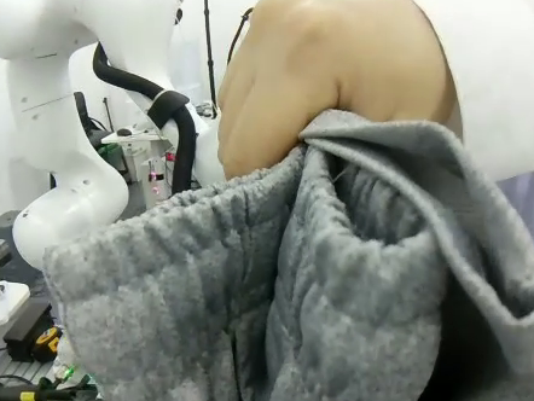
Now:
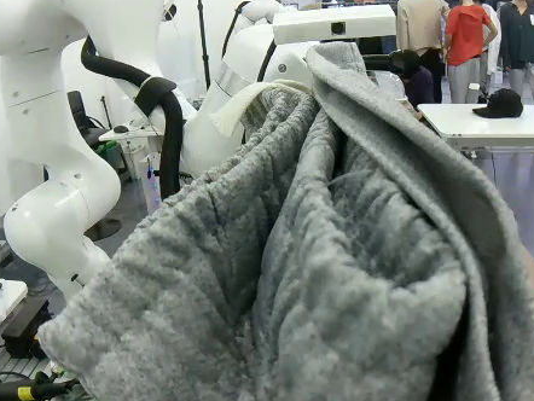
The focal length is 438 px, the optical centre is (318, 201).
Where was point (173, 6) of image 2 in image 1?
[179, 10]
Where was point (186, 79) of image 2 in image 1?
[191, 84]
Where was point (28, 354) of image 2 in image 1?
[30, 358]
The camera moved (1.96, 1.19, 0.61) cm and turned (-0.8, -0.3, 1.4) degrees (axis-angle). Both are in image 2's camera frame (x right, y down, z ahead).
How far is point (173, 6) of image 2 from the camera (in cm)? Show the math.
Match in image 1: (179, 10)
Lens distortion: too large to triangulate
Estimated depth ≈ 235.7 cm
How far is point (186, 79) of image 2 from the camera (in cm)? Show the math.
Match in image 1: (191, 84)
Lens distortion: too large to triangulate
Estimated depth ≈ 254.9 cm
